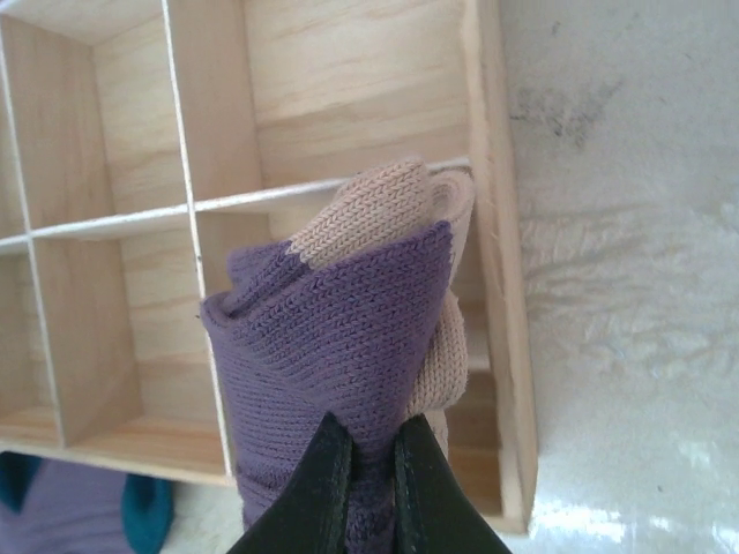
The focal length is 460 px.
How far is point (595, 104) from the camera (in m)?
0.157
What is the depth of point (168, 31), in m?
0.170
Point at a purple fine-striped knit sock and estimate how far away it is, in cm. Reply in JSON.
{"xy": [312, 343], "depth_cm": 8.0}
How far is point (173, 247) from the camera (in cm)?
24.6
